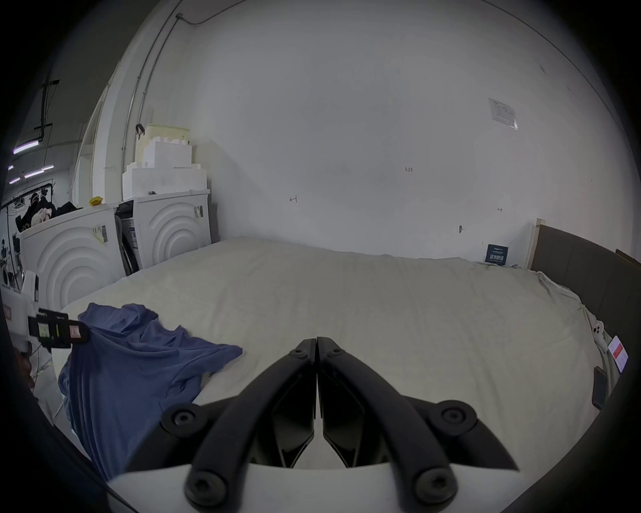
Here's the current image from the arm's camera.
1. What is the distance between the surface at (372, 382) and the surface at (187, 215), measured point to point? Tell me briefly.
About 125 cm.
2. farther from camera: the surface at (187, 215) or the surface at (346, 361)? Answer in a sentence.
The farther one is the surface at (187, 215).
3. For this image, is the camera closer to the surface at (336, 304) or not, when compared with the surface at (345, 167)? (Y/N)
Y
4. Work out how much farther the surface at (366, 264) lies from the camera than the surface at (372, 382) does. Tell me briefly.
Roughly 72 cm farther from the camera.
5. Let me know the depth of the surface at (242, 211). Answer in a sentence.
It's about 119 cm away.
